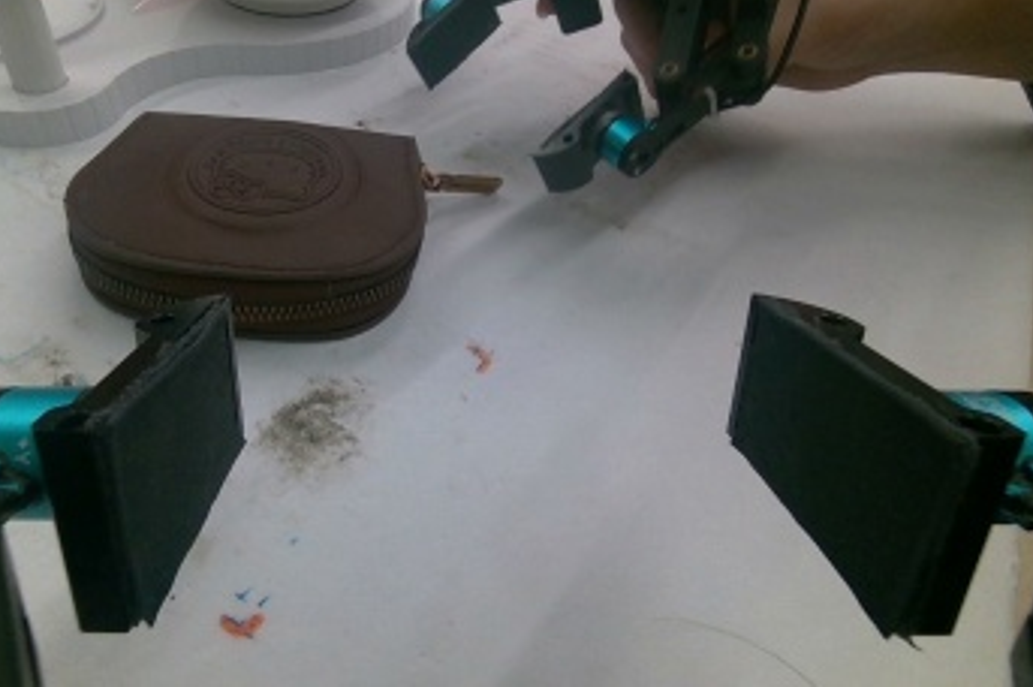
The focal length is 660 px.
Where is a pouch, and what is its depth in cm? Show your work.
Location: (257, 212)
Opposite edges: (69, 213), (420, 240)
Apparent span = sqrt((420 - 69)^2 + (240 - 213)^2) = 352 px
True span: about 10.3 cm
Distance = focal length * true span / apparent span = 660 * 10.3 / 352 = 19.3 cm
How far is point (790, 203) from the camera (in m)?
0.28
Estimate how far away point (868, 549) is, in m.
0.08
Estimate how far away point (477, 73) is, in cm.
33.1
